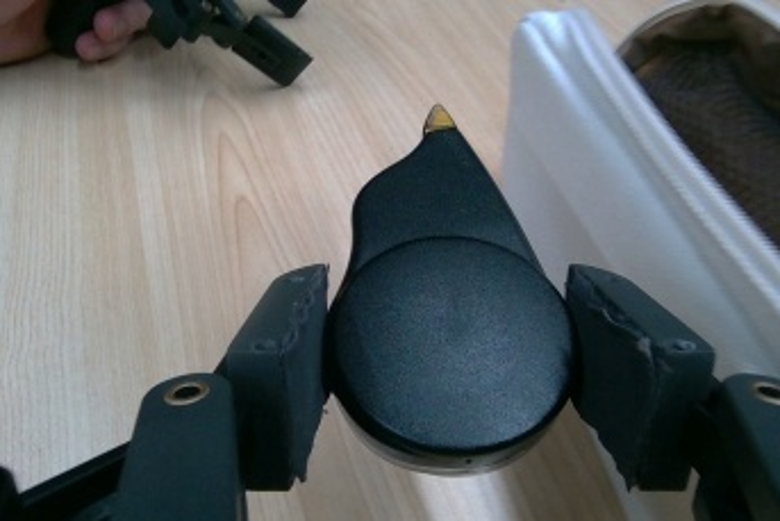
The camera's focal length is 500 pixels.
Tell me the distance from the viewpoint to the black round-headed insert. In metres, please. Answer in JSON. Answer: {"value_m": 0.083}
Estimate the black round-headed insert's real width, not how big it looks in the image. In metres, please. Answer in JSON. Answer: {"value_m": 0.039}
